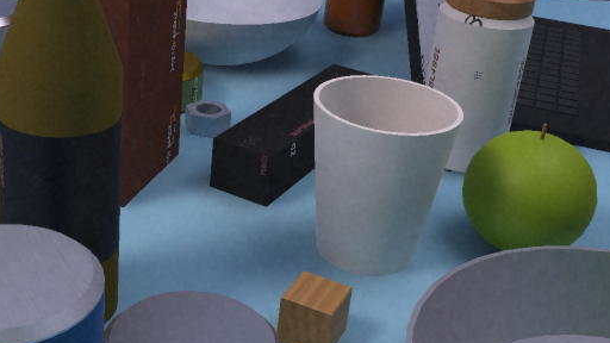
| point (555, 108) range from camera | 786 mm |
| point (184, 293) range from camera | 441 mm |
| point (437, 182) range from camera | 523 mm |
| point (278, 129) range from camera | 620 mm |
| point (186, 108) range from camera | 691 mm |
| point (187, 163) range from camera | 642 mm |
